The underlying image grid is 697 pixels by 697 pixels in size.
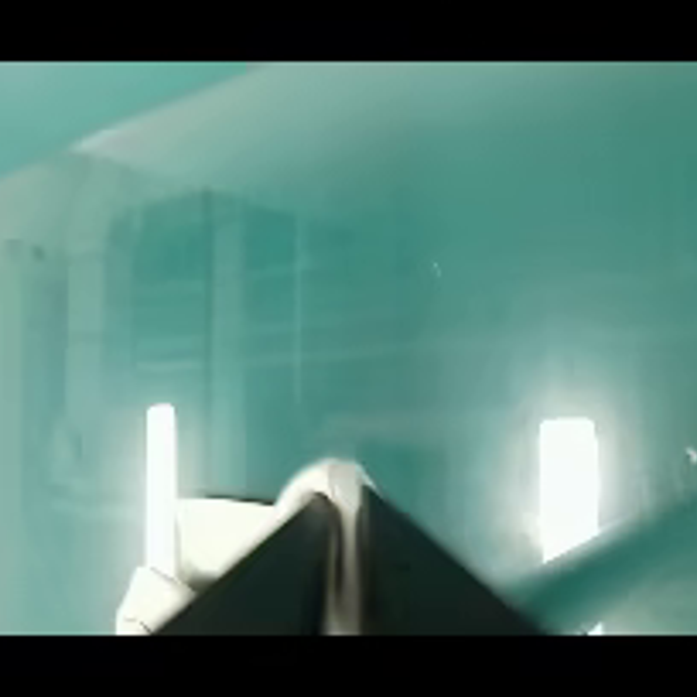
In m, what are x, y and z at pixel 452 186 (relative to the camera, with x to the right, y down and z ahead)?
(0.054, -0.085, 0.418)

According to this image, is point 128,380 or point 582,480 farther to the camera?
point 128,380

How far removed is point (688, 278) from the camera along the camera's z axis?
0.346 meters

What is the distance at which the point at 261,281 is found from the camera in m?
0.492

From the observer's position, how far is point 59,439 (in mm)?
605

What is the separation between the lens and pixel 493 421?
39.1 cm

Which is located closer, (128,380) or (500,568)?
(500,568)

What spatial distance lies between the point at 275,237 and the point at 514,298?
0.166 meters

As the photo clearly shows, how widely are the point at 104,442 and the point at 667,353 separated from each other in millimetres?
396

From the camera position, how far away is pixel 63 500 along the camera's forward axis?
59.8cm

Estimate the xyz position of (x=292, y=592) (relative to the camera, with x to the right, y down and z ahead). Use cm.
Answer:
(-0.8, 3.6, 11.2)

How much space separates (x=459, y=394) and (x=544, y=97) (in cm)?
15.0

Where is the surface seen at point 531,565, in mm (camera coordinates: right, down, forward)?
(87, 103, 373)

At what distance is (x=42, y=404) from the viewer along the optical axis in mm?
623

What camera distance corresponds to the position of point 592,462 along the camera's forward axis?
0.361m

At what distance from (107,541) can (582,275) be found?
0.384m

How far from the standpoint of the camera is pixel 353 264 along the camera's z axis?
45.2cm

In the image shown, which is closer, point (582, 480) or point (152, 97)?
point (582, 480)

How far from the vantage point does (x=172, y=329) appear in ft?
1.764

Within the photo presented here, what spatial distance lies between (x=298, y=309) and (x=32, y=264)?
11.74 inches

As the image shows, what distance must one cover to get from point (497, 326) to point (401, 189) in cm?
9.7
